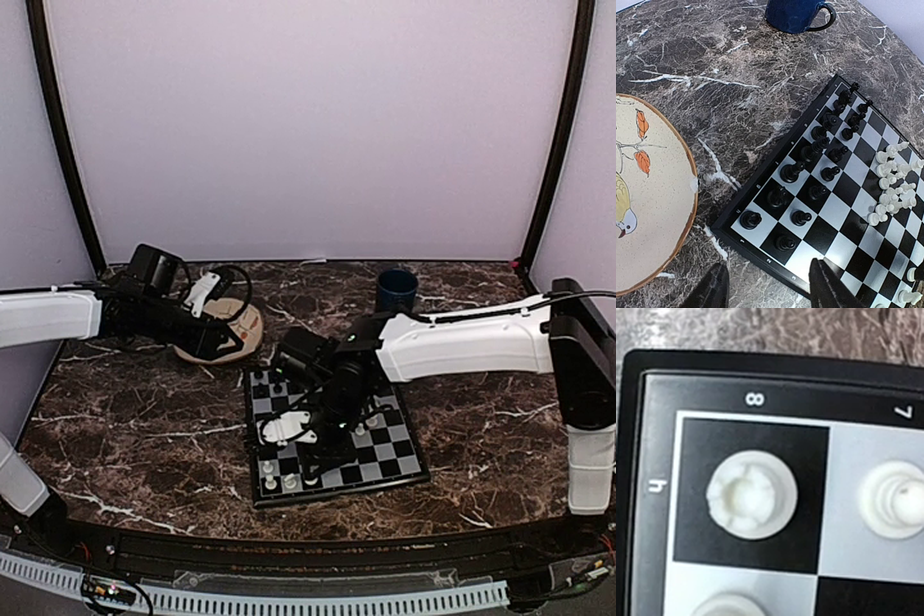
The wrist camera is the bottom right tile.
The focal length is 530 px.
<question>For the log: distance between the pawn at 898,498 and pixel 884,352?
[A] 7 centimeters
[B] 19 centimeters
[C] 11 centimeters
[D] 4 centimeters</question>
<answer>D</answer>
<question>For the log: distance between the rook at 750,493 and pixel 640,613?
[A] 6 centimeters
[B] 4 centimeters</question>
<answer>B</answer>
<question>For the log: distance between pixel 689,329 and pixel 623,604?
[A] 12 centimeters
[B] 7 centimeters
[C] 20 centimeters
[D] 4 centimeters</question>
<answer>B</answer>
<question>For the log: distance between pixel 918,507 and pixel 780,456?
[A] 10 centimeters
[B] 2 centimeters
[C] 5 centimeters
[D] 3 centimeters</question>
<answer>D</answer>
